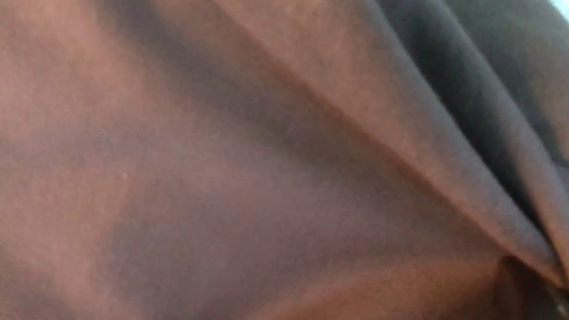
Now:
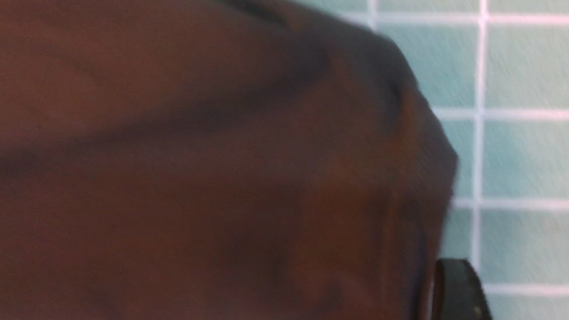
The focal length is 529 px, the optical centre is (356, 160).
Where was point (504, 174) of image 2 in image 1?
out of view
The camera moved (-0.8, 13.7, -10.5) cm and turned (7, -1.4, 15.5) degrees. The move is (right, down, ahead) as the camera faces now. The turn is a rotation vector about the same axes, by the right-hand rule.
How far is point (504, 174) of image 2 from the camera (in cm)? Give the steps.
Same point in image 1: out of view, so can't triangulate
Depth by eye ~ 24.4 cm
